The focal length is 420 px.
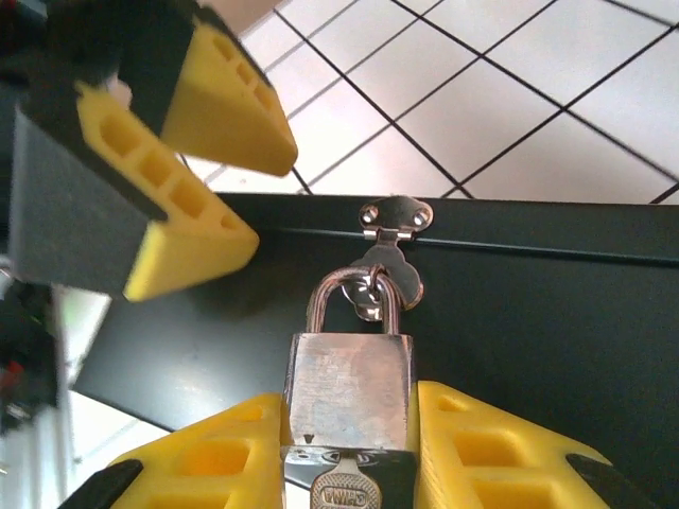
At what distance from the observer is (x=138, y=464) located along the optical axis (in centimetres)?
6.3

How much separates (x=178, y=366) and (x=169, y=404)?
0.039 ft

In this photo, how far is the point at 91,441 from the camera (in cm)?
36.3

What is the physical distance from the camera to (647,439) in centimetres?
8.1

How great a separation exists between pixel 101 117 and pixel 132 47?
0.252 ft

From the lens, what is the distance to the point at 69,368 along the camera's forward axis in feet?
1.340

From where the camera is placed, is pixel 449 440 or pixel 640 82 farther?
pixel 640 82

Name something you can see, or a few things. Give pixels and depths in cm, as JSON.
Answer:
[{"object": "padlock", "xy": [347, 390], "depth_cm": 8.3}, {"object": "hasp", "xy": [395, 216], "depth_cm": 12.2}, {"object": "key", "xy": [345, 492], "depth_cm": 7.5}]

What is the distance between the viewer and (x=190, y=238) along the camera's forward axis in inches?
4.37

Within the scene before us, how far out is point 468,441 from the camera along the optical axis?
71mm

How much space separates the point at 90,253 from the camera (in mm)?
112

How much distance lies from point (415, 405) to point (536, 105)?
32.8 cm

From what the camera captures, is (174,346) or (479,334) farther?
(174,346)

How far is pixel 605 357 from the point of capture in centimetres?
9.0

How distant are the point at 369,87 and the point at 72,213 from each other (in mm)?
368

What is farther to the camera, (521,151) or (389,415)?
(521,151)

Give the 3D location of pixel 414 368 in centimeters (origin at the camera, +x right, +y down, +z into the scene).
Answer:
(1.5, 2.2, 8.6)

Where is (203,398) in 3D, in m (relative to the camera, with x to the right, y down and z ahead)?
(-0.042, 0.043, 0.128)
